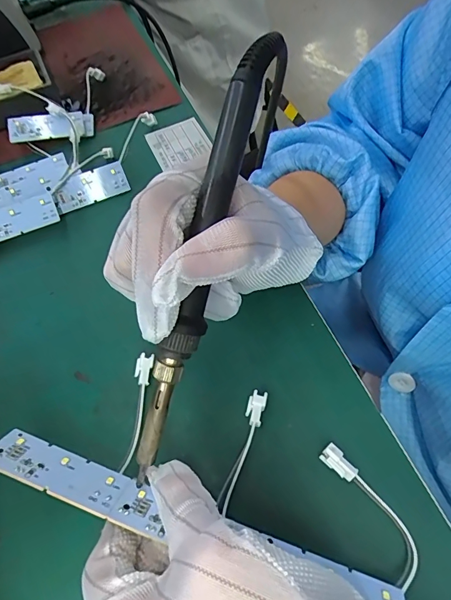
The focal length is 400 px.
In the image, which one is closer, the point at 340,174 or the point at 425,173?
the point at 425,173

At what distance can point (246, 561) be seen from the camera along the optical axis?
0.437 feet

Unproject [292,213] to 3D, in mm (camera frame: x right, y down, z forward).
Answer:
(39, -50, 232)

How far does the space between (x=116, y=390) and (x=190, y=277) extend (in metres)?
0.125

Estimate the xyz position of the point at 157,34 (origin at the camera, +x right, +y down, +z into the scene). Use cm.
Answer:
(-9.5, -37.2, 56.1)

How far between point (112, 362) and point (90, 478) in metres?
0.080

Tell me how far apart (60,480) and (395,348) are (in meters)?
0.246

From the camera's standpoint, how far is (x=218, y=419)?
229 millimetres

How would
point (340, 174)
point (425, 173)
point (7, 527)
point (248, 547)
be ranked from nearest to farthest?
point (248, 547) < point (7, 527) < point (425, 173) < point (340, 174)

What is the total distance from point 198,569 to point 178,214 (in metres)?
0.127

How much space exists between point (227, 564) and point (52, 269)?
235mm

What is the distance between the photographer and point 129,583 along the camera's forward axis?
0.150m

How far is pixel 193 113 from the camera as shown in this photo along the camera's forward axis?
0.380 meters

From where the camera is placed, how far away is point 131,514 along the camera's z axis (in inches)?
7.01

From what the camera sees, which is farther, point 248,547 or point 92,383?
point 92,383

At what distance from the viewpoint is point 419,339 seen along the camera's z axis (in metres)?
0.266

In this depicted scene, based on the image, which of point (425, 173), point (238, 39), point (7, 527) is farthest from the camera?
point (238, 39)

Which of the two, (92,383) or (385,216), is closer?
(92,383)

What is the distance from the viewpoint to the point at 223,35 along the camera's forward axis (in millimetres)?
929

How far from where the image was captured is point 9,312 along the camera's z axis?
0.287 m

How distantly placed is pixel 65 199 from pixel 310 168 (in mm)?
195

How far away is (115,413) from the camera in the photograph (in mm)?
239

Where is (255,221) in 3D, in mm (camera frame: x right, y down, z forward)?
(13, -33, 169)
